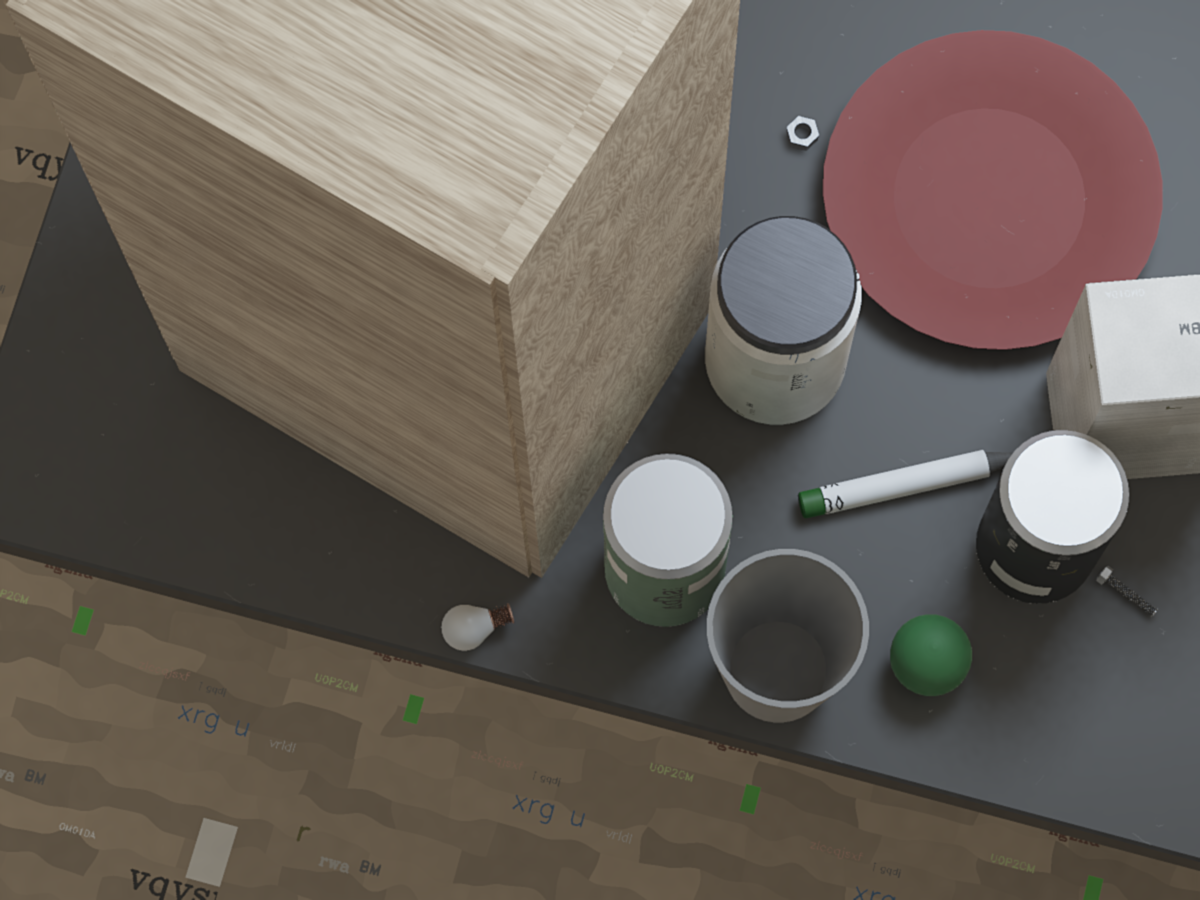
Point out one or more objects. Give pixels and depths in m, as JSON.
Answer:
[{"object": "nut", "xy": [806, 125], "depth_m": 1.753}, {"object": "can", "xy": [1051, 516], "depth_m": 1.569}]

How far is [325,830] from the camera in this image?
2.318m

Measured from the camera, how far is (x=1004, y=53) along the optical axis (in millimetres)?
1752

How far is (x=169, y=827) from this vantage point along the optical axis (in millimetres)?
2319

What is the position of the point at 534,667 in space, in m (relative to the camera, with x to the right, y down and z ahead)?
(-0.036, 0.119, 1.675)

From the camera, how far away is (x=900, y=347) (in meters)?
1.722

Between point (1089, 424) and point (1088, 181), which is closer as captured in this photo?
point (1089, 424)

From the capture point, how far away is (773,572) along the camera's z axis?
1603mm

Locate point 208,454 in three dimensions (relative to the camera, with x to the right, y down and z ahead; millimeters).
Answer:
(-218, 2, 1709)

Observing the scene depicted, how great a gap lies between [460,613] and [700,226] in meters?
0.262

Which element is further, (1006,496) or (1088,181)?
(1088,181)

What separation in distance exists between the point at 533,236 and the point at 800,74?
0.589 metres

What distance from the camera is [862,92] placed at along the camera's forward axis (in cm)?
174.2

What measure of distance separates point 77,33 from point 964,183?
0.657 metres

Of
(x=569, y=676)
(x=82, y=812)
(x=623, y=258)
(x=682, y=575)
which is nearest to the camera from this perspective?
(x=623, y=258)

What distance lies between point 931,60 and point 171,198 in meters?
0.546

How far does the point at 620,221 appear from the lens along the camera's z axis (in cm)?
134.8

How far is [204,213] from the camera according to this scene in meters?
1.365
